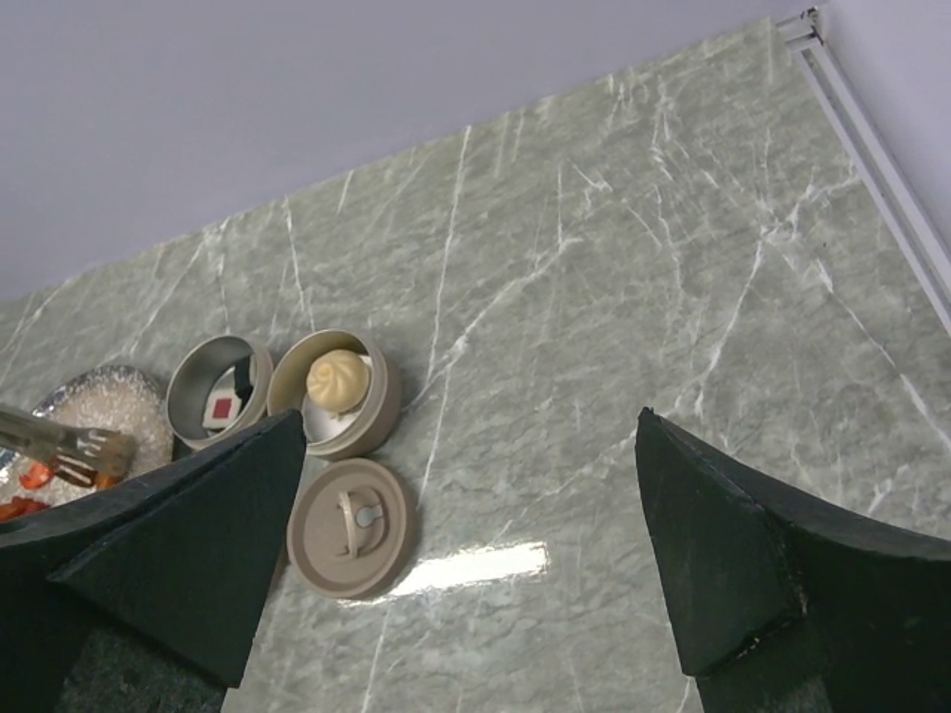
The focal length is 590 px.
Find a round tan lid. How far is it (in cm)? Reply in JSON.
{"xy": [351, 531], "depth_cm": 46.5}
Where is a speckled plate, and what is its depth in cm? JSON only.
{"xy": [110, 397], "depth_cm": 65.8}
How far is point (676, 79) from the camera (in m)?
0.585
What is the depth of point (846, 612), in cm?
6.1
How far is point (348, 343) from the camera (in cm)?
54.1
